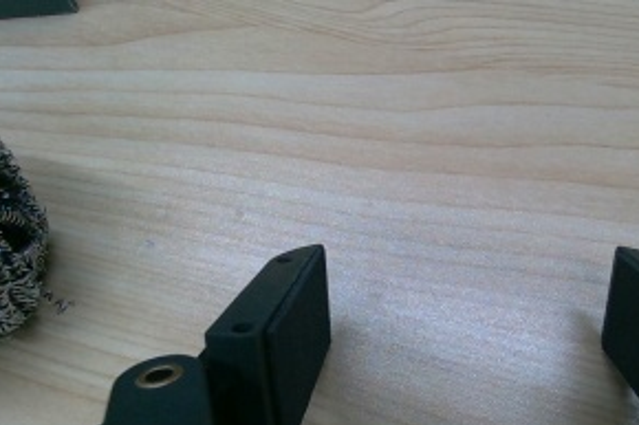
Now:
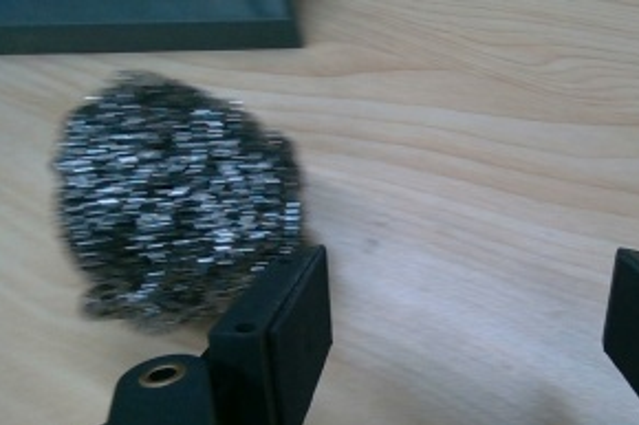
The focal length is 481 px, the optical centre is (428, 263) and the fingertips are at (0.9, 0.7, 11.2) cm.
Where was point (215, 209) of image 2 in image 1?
out of view
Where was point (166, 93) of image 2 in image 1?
out of view
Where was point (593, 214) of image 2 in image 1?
[420, 176]
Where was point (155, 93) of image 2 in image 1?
out of view
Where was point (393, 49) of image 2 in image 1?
[188, 7]
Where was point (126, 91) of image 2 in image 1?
out of view
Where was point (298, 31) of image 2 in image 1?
out of view
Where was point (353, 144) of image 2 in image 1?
[133, 124]
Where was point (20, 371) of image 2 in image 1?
out of view
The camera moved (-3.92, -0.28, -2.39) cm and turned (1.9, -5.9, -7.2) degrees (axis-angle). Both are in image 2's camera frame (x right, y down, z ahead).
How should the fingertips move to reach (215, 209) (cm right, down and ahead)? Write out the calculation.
In image 1: out of view, so can't triangulate
Estimated depth ≈ 11.4 cm
Right of the camera = (x - centre x) * depth / focal length = (215 - 428) * 11.4 / 481 = -5.0 cm
Down from the camera = (y - centre y) * depth / focal length = (209 - 263) * 11.4 / 481 = -1.3 cm
From the fingertips = (right, down, depth) - fingertips = (-5.0, -1.3, 11.4) - (0.9, 0.7, 11.2) = (-5.9, -2.0, 0.2) cm
Between the fingers? no
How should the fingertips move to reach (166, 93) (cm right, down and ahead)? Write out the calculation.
In image 1: out of view, so can't triangulate
Estimated depth ≈ 11.9 cm
Right of the camera ≈ -6.6 cm
Down from the camera ≈ -4.3 cm
From the fingertips = (right, down, depth) - fingertips = (-6.6, -4.3, 11.9) - (0.9, 0.7, 11.2) = (-7.5, -5.0, 0.7) cm
Between the fingers? no
